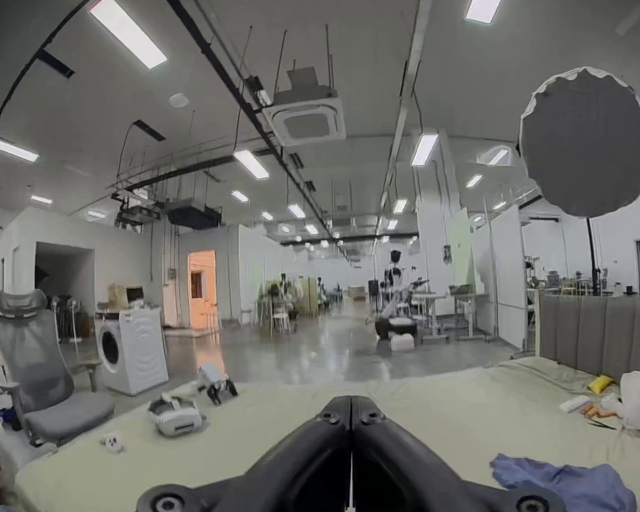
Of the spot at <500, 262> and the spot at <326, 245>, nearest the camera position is the spot at <500, 262>.
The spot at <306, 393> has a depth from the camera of 3.5 ft.
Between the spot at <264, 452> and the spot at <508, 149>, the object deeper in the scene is the spot at <508, 149>.
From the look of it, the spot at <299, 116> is 10.8 ft from the camera.
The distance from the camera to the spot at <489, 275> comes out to 11.2 ft.
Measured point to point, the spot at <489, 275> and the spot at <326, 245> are 17.0 ft apart.
